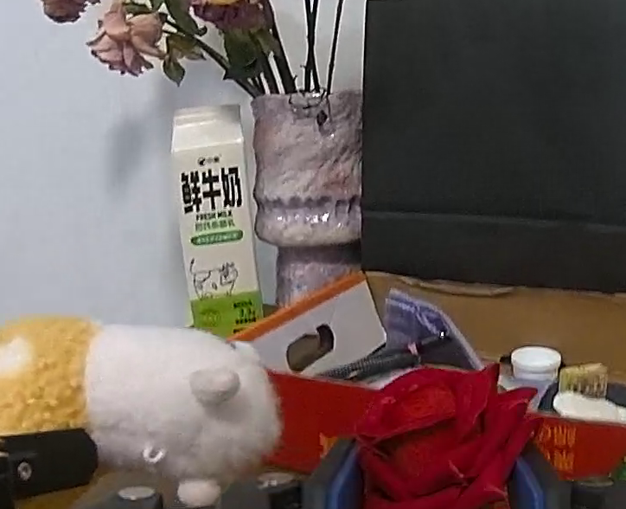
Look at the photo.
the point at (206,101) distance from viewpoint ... 79.9cm.
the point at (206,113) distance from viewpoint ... 63.4cm.
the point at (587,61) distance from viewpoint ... 46.3cm.
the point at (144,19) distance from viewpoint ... 55.8cm.
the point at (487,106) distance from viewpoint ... 51.9cm.
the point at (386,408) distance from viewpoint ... 13.4cm.
